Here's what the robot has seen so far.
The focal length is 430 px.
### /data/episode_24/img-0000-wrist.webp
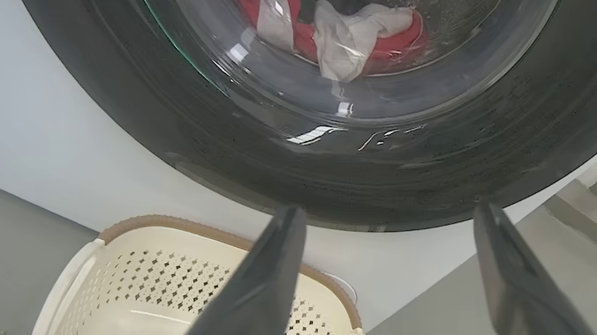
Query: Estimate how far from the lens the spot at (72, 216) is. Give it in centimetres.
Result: 56.2 cm
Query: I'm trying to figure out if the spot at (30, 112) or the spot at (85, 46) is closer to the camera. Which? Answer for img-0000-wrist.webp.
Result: the spot at (85, 46)
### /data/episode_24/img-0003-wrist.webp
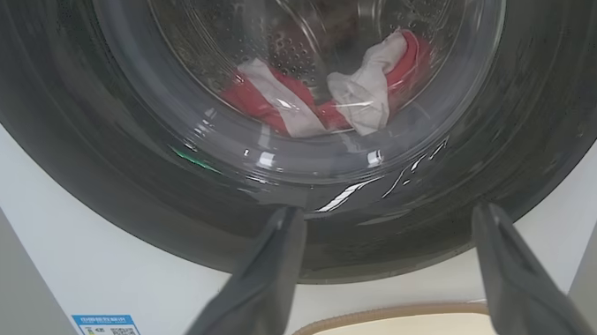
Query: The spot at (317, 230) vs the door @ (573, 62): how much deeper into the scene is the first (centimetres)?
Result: 12.0 cm
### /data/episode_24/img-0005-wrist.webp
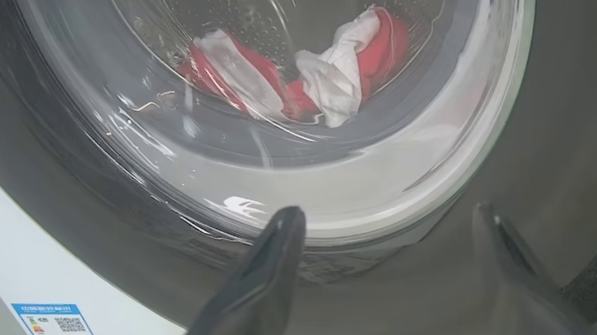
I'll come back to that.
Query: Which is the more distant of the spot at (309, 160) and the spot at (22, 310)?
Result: the spot at (22, 310)
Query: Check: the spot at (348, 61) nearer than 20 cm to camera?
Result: no
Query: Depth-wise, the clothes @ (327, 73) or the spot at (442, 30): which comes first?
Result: the spot at (442, 30)
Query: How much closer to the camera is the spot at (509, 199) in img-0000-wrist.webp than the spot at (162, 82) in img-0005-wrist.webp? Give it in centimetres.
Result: 6.4 cm
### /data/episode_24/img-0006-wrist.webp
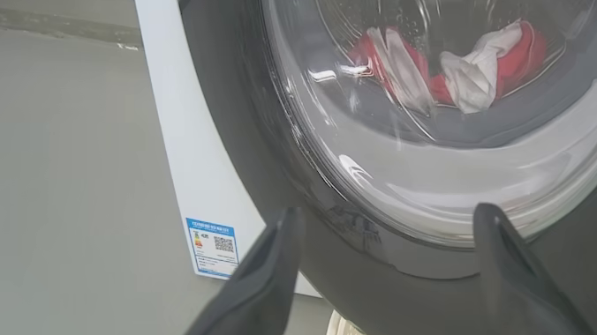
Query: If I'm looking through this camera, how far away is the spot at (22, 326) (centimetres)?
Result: 66.5 cm
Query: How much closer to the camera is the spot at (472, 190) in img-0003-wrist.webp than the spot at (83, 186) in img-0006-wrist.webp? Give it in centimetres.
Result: 56.7 cm
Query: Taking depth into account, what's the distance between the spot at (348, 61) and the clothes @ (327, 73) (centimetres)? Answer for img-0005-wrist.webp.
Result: 2.6 cm
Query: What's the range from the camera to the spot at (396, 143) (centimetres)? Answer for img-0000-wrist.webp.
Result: 36.6 cm
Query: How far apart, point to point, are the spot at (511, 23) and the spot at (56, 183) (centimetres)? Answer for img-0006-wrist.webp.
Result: 86.5 cm
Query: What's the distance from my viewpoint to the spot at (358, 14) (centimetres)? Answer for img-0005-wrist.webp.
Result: 40.3 cm
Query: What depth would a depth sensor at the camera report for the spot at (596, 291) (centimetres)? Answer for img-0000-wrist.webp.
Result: 117.2 cm
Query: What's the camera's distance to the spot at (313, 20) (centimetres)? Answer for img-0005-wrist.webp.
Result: 41.5 cm
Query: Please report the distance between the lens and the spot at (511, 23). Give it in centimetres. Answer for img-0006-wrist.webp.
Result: 42.8 cm
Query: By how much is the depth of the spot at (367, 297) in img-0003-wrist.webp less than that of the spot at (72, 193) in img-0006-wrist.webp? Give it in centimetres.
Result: 39.5 cm
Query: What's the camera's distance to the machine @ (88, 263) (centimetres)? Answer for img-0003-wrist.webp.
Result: 50.1 cm
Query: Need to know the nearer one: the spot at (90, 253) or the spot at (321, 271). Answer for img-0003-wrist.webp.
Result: the spot at (321, 271)
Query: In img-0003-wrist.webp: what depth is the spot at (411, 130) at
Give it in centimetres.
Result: 39.2 cm
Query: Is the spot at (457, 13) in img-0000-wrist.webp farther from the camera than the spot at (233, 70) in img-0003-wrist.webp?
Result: no
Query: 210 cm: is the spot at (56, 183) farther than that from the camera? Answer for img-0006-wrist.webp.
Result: no
